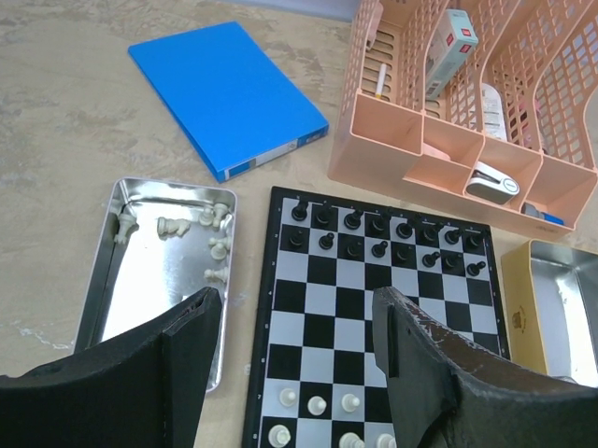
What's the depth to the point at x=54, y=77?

Around 479mm.

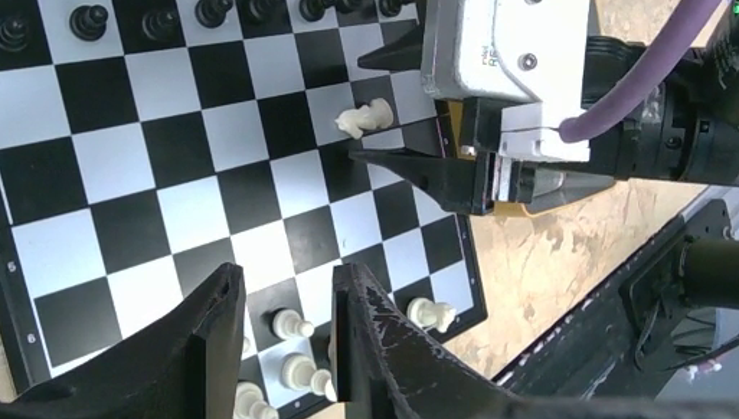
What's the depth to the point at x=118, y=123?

Around 274mm.

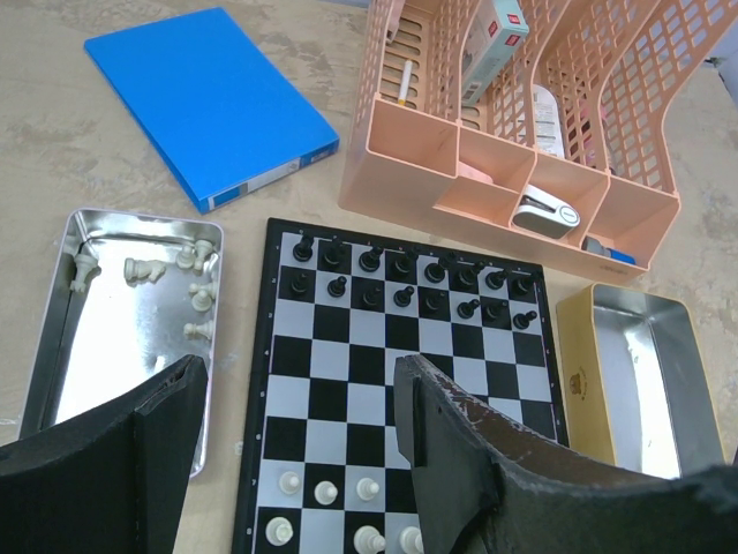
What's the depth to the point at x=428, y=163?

Around 487mm.

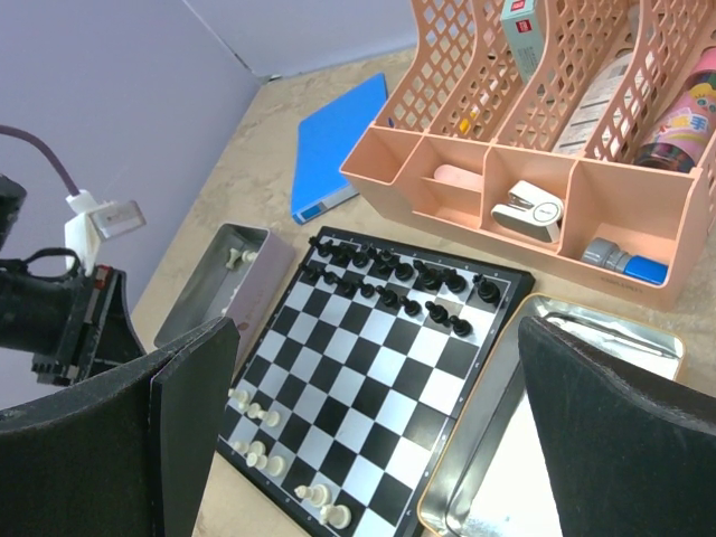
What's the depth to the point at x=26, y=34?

Around 699mm.

